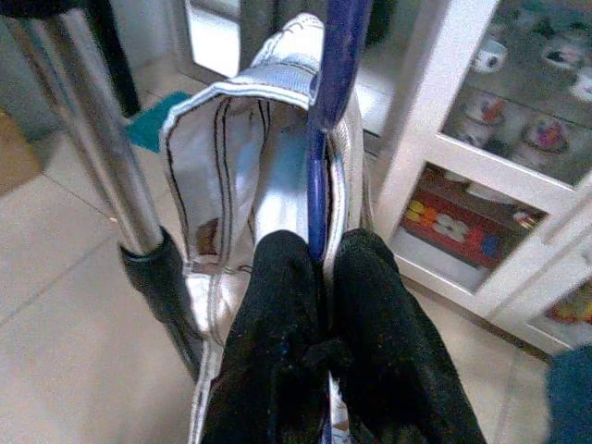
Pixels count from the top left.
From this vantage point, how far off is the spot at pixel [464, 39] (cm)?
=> Measured from the camera, the spot at pixel [464, 39] is 52.2 cm away.
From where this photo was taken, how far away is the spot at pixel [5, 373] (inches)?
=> The estimated depth of the spot at pixel [5, 373] from the camera is 31.7 in.
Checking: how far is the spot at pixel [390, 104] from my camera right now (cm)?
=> In this image, the depth of the spot at pixel [390, 104] is roughly 110.3 cm.
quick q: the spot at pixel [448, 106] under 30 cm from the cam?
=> No
